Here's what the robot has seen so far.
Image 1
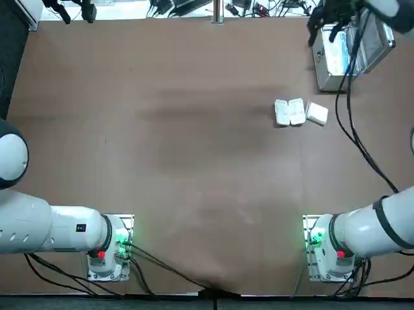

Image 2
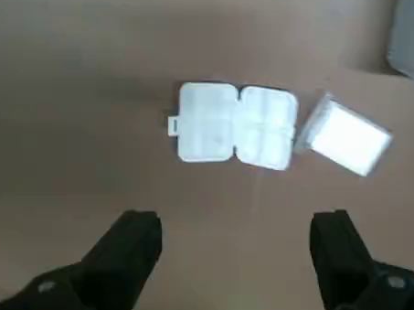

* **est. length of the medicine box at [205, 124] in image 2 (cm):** 17
